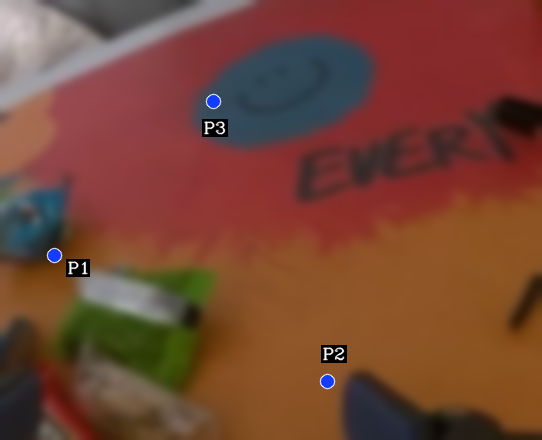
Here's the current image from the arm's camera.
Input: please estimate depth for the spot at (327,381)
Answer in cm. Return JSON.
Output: {"value_cm": 19.1}
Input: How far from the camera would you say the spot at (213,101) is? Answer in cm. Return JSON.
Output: {"value_cm": 32.0}
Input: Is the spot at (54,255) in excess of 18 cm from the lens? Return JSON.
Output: {"value": true}
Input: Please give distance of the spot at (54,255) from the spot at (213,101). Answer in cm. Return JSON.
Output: {"value_cm": 11.7}
